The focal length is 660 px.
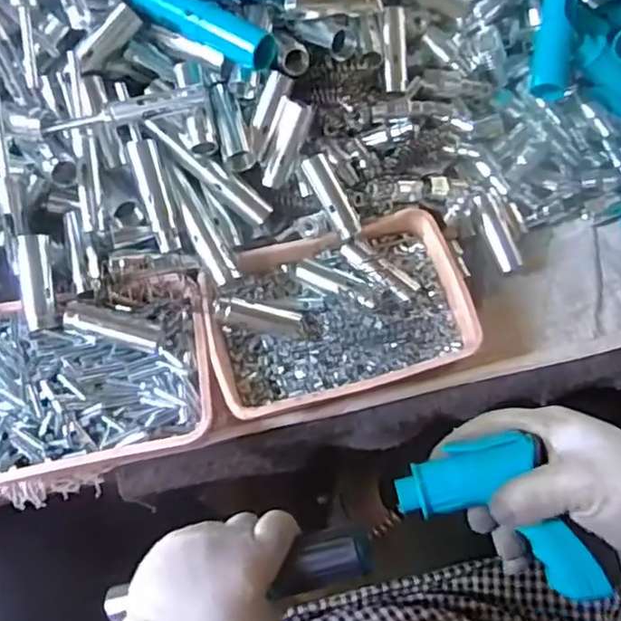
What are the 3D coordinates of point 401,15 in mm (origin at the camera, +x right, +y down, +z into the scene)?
(76, -246, 546)

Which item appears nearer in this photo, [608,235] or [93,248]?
[93,248]

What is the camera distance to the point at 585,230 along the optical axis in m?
0.59

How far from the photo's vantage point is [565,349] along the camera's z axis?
0.54 meters

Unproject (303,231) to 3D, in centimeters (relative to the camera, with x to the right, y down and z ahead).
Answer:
(-0.5, -6.5, 54.0)

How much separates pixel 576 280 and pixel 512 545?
0.26m

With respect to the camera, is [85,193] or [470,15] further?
[470,15]

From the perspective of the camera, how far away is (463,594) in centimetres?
58.0

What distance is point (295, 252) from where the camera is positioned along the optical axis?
533mm

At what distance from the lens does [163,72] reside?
538mm

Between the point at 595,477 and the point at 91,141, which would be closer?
the point at 595,477

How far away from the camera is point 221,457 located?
1.692ft

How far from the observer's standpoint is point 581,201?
590 mm

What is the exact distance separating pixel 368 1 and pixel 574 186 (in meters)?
0.25

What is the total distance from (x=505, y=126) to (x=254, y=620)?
46.3 cm

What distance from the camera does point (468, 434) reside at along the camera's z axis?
0.41 meters

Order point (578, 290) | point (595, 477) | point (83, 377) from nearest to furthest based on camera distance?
1. point (595, 477)
2. point (83, 377)
3. point (578, 290)

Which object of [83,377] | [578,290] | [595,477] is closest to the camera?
[595,477]

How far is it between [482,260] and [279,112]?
21.2 centimetres

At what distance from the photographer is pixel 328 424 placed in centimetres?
52.3

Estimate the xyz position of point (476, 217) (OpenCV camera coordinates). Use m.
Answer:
(0.144, -0.081, 0.567)

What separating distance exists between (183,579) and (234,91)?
35.9 cm

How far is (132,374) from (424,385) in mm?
227
